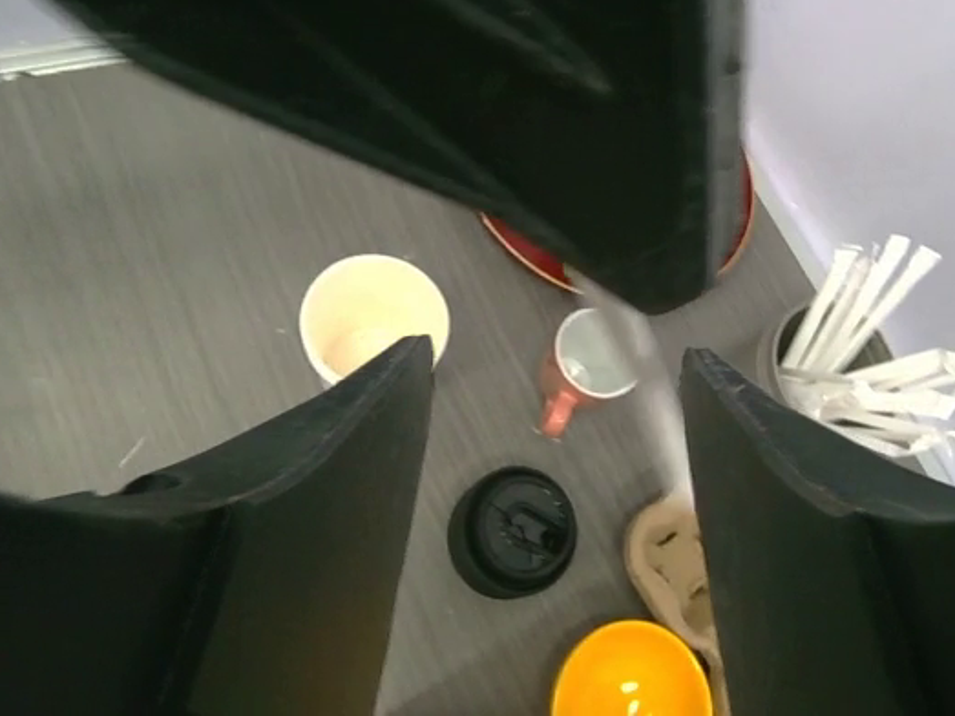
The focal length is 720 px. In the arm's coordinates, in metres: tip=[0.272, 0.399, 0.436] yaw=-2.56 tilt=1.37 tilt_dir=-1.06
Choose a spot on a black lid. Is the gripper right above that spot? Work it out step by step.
Black lid: pixel (514, 525)
Where the gripper would land: (374, 566)
Offset right in the image: about 0.089 m
Offset up in the image: about 0.026 m
Image right, in the arm's axes = (cos(yaw), sin(yaw)) = (cos(-2.56), sin(-2.56)) = (-0.836, -0.549)
Image up, in the arm's axes = (-sin(yaw), cos(yaw)) = (0.549, -0.836)
Move = offset right * image right + offset up * image up = 0.089 * (-0.836, -0.549) + 0.026 * (0.549, -0.836) = (-0.060, -0.071) m
New position = tip + move = (0.272, 0.399) + (-0.060, -0.071) = (0.212, 0.328) m
Distance to move = sqrt((-0.060)^2 + (-0.071)^2) = 0.093 m
Lined up (within 0.02 m)? 0.093 >= 0.02, so no
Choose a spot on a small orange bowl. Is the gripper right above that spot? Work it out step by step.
Small orange bowl: pixel (630, 669)
Where the gripper would land: (374, 566)
Offset right in the image: about 0.179 m
Offset up in the image: about -0.064 m
Image right, in the arm's axes = (cos(yaw), sin(yaw)) = (cos(-2.56), sin(-2.56)) = (-0.836, -0.549)
Image up, in the arm's axes = (-sin(yaw), cos(yaw)) = (0.549, -0.836)
Move = offset right * image right + offset up * image up = 0.179 * (-0.836, -0.549) + (-0.064) * (0.549, -0.836) = (-0.185, -0.045) m
New position = tip + move = (0.272, 0.399) + (-0.185, -0.045) = (0.087, 0.354) m
Distance to move = sqrt((-0.185)^2 + (-0.045)^2) = 0.190 m
Lined up (within 0.02 m)? 0.190 >= 0.02, so no
